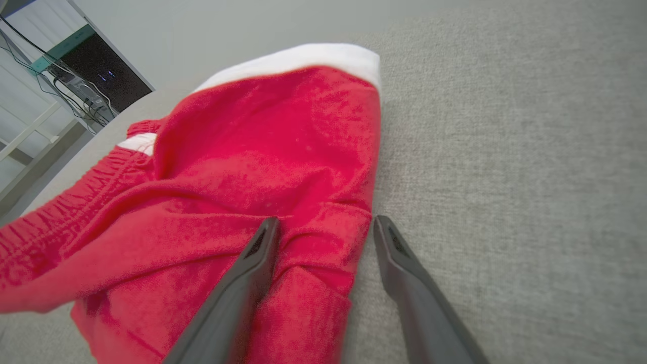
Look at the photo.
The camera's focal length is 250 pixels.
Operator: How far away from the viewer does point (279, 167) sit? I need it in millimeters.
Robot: 111 mm
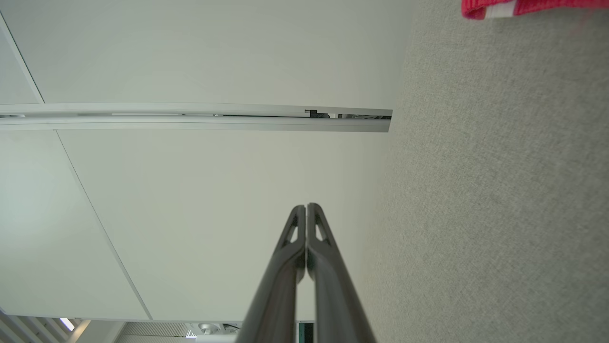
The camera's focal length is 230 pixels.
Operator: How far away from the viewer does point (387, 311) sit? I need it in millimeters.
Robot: 346 mm
